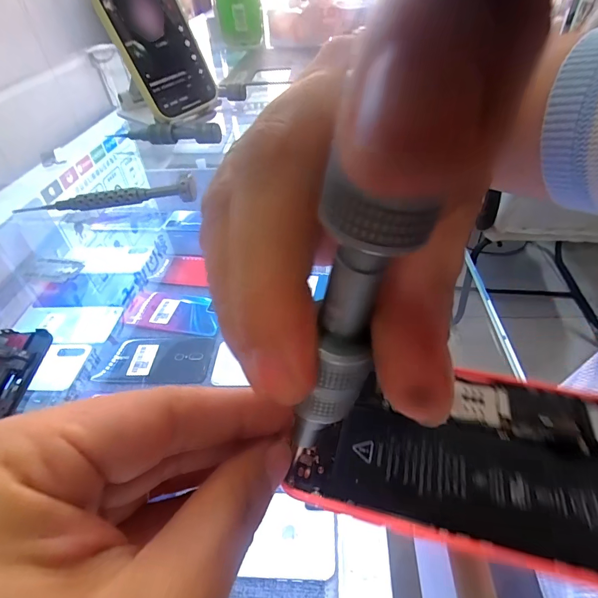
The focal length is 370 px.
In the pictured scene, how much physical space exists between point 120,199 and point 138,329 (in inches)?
12.88

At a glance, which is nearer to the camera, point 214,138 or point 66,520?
point 66,520

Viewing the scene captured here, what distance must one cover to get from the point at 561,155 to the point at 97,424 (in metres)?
0.278

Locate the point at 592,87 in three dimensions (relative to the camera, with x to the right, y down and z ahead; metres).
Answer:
(0.166, -0.120, 0.208)

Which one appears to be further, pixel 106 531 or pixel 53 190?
pixel 53 190

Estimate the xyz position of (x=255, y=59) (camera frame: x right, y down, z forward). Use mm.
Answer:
(-86, -476, 728)

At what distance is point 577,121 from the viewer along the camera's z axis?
0.214 meters

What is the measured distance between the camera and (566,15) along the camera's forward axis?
5.096 ft

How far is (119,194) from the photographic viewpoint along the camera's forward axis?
0.837 feet

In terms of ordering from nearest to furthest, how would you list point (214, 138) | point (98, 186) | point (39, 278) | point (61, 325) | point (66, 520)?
1. point (66, 520)
2. point (214, 138)
3. point (61, 325)
4. point (39, 278)
5. point (98, 186)

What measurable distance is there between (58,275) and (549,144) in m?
1.940

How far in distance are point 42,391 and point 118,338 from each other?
0.110 m

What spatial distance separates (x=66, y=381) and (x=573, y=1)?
7.302 feet

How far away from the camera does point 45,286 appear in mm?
1674

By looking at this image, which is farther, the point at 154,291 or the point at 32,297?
the point at 32,297

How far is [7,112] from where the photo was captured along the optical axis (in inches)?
56.94

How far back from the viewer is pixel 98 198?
255 mm

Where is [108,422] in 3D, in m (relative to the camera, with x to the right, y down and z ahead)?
(-0.039, 0.026, 0.075)

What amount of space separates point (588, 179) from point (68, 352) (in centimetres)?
60.4

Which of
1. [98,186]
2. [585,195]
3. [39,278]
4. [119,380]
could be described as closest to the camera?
[585,195]

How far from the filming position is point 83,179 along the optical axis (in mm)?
1984

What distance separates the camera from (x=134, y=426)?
3.07 inches

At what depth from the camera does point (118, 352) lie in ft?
1.710
